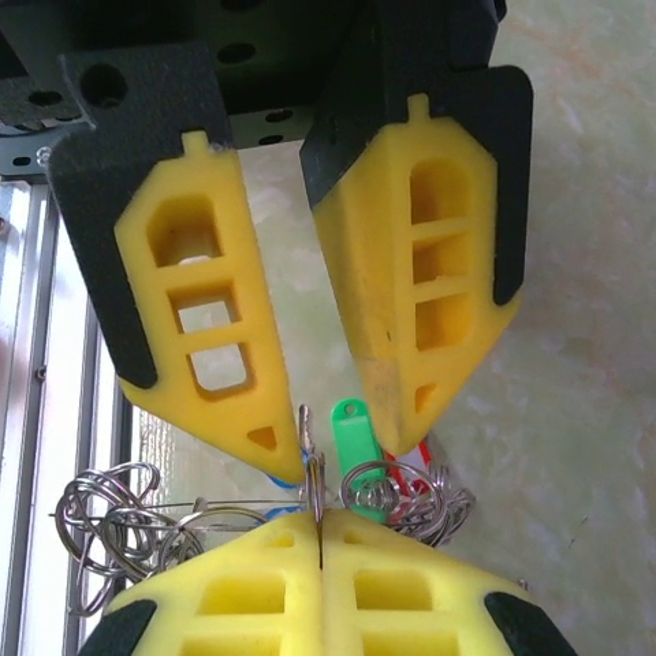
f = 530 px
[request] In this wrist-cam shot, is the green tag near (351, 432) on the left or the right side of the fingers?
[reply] Hmm, right.
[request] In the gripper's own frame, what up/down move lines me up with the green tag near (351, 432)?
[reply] It's 0.090 m down.
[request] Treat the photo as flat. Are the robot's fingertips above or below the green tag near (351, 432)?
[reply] The robot's fingertips appear below the green tag near (351, 432) in the photo.
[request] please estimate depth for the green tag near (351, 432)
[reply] Approximately 0.272 m.
